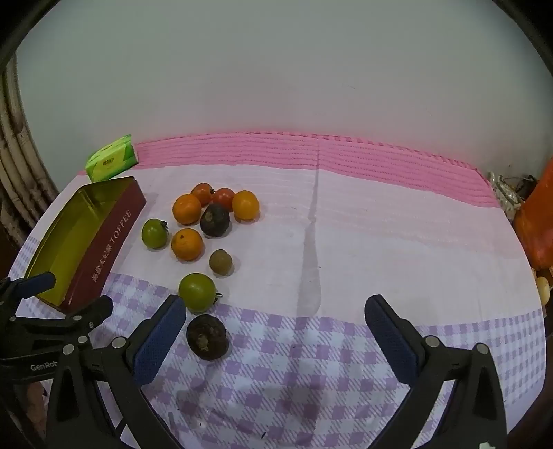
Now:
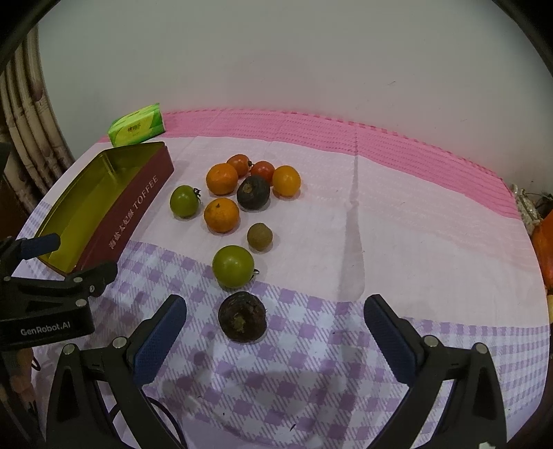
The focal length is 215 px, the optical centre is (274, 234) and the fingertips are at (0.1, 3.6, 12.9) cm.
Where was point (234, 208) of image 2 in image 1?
[196, 237]
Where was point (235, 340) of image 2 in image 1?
[204, 358]
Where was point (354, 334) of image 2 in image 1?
[313, 347]
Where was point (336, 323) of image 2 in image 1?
[296, 338]
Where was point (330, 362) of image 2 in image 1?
[292, 375]
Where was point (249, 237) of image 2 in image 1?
[211, 263]
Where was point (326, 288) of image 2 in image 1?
[285, 305]
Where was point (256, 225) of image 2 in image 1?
[216, 252]
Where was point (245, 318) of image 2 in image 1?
[208, 337]
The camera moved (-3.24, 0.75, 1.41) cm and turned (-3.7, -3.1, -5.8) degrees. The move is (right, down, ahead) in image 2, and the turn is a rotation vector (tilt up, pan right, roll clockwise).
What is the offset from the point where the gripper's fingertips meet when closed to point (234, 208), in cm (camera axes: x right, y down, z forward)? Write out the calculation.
Match in image 1: (196, 237)
Lens distortion: too large to triangulate
Depth ≈ 21.7 cm
Right of the camera ≈ -4.2 cm
Down from the camera ≈ -2.7 cm
From the fingertips = (right, down, depth) - fingertips = (-4.2, -2.7, 21.7) - (0.1, 3.6, 12.9) = (-4.3, -6.3, 8.8) cm
Between the fingers? no
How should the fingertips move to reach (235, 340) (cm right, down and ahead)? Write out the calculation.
Match in image 1: (204, 358)
Lens distortion: too large to triangulate
Depth ≈ 15.0 cm
Right of the camera ≈ -3.0 cm
Down from the camera ≈ 8.2 cm
From the fingertips = (right, down, depth) - fingertips = (-3.0, 8.2, 15.0) - (0.1, 3.6, 12.9) = (-3.1, 4.6, 2.1) cm
Between the fingers? no
